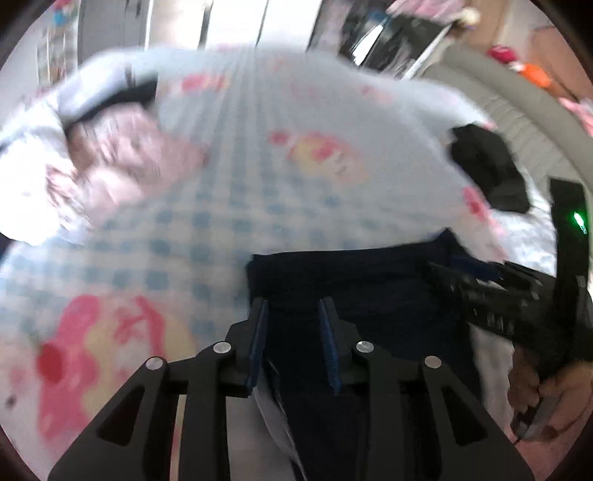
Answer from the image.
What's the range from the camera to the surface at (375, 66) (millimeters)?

1471 millimeters

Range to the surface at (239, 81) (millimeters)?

423 millimeters

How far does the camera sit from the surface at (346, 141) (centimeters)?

31.5 centimeters

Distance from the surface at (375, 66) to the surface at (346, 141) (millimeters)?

1966 millimeters

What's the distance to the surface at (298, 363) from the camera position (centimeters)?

11.8 centimeters

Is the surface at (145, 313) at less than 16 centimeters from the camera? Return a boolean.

true

